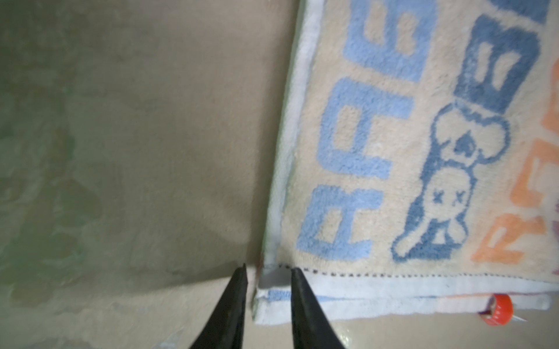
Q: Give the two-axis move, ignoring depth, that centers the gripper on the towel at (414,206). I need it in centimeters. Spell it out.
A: right eight centimetres, up two centimetres
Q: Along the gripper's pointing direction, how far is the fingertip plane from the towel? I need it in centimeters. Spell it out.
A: two centimetres
